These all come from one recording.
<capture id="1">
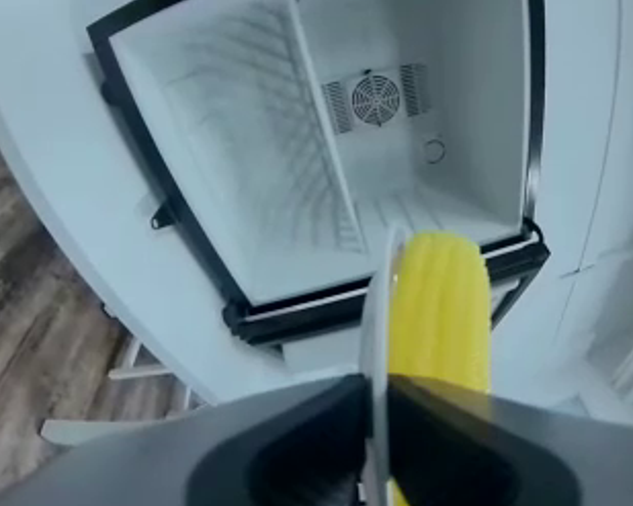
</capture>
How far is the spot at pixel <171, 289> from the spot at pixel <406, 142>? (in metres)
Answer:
0.440 m
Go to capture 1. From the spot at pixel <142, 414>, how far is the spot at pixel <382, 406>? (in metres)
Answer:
1.300 m
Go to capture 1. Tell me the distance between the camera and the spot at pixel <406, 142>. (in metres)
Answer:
0.517 m
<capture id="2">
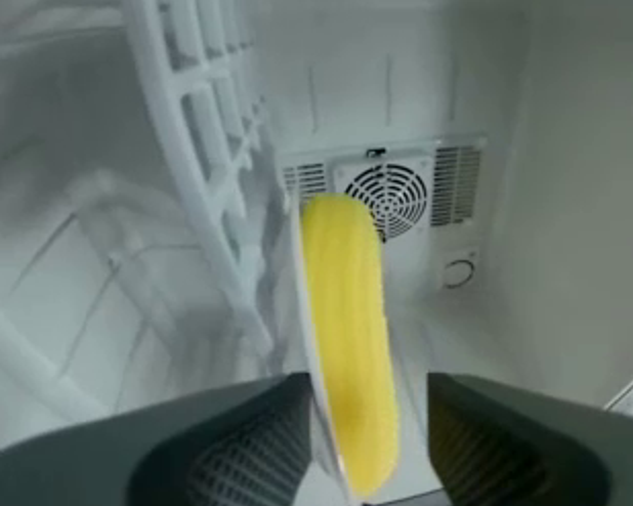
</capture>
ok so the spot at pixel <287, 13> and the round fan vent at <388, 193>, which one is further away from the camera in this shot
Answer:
the round fan vent at <388, 193>
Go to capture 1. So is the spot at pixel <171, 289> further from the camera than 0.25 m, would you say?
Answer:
yep
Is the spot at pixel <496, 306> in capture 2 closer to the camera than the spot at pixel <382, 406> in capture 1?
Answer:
nope
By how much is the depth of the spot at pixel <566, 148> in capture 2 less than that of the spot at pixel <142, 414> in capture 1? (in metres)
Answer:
0.886 m
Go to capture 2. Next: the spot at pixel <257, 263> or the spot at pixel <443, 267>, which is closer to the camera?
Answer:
the spot at pixel <257, 263>
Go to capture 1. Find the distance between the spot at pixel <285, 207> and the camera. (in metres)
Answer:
0.599 m
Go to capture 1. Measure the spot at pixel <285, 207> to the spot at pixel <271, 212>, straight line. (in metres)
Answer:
0.029 m
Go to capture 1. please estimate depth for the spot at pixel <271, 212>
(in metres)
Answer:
0.594 m
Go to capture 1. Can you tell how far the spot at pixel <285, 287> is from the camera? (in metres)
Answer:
0.456 m
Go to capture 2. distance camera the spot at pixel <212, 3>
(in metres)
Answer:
0.092 m
